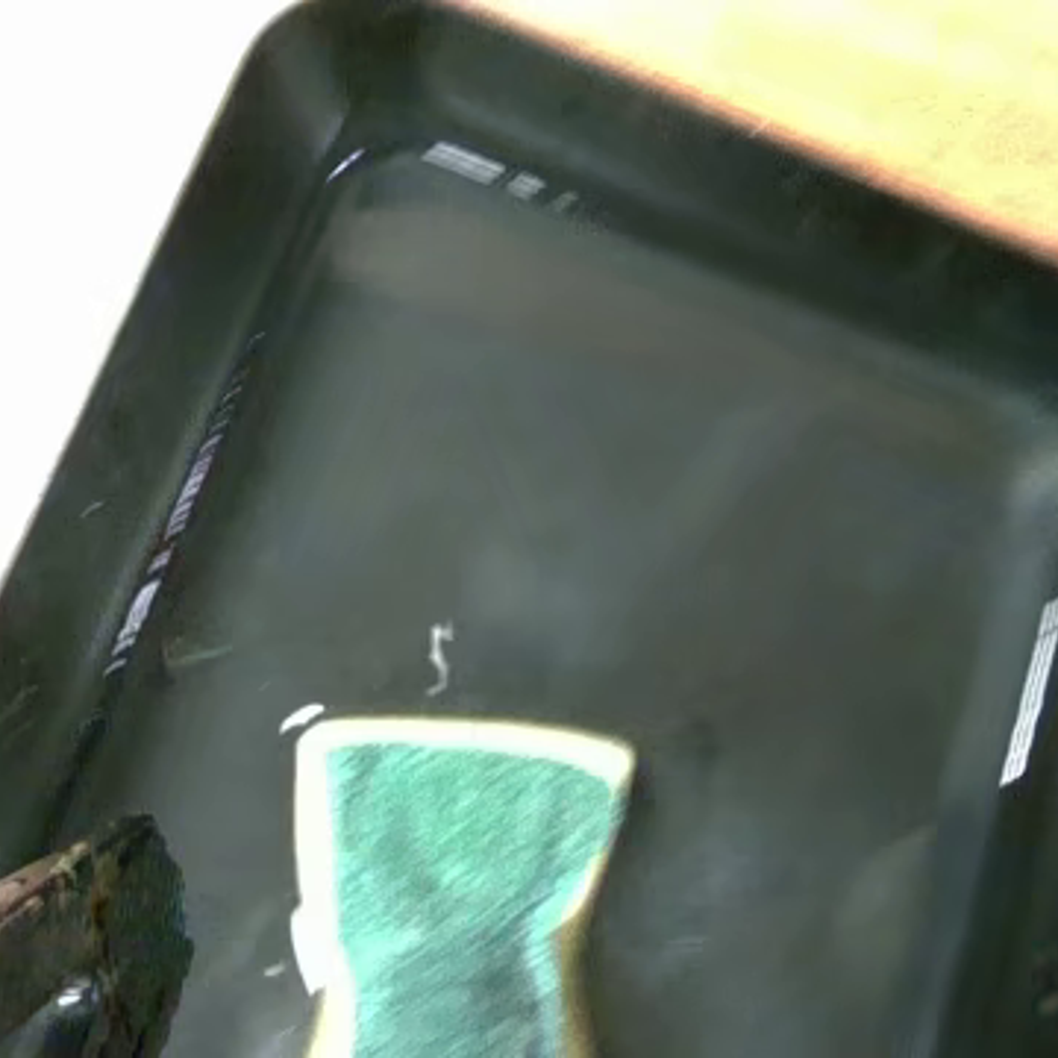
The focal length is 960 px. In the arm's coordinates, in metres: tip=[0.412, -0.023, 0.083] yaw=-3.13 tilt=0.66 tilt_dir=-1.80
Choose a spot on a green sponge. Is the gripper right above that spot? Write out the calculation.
Green sponge: at (456, 809)
Where the gripper would land: (579, 803)
Offset right in the picture: about -0.020 m
Offset up in the picture: about -0.001 m
Picture right, in the arm's axes = (cos(yaw), sin(yaw)) = (cos(-3.13), sin(-3.13)) = (-1.000, -0.012)
Picture up, in the arm's axes = (-sin(yaw), cos(yaw)) = (0.012, -1.000)
Move = offset right * picture right + offset up * picture up = -0.020 * (-1.000, -0.012) + (-0.001) * (0.012, -1.000) = (0.020, 0.001) m
Target = tip + move = (0.412, -0.023) + (0.020, 0.001) = (0.432, -0.022) m
Distance to move = sqrt(0.020^2 + 0.001^2) = 0.02002 m
Lined up (within 0.02 m)? 0.02002 >= 0.02, so no
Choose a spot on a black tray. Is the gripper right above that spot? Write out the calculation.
Black tray: at (574, 386)
Where the gripper would land: (579, 803)
Offset right in the picture: about -0.001 m
Offset up in the picture: about 0.079 m
Picture right, in the arm's axes = (cos(yaw), sin(yaw)) = (cos(-3.13), sin(-3.13)) = (-1.000, -0.012)
Picture up, in the arm's axes = (-sin(yaw), cos(yaw)) = (0.012, -1.000)
Move = offset right * picture right + offset up * picture up = -0.001 * (-1.000, -0.012) + 0.079 * (0.012, -1.000) = (0.002, -0.079) m
Target = tip + move = (0.412, -0.023) + (0.002, -0.079) = (0.414, -0.102) m
Distance to move = sqrt(0.002^2 + (-0.079)^2) = 0.079 m
Lined up (within 0.02 m)? 0.079 >= 0.02, so no
